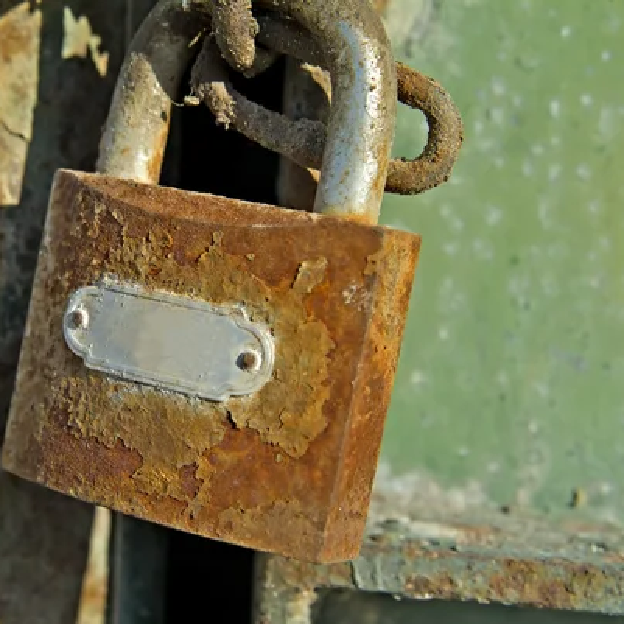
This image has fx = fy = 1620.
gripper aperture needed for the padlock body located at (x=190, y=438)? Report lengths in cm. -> 6.1 cm.
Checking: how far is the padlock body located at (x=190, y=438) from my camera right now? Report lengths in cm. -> 26.4 cm.
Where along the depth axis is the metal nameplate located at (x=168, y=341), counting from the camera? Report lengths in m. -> 0.266 m.
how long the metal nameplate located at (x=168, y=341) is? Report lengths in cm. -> 3.5 cm.
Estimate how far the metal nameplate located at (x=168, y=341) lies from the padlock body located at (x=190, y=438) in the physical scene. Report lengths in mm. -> 16 mm.
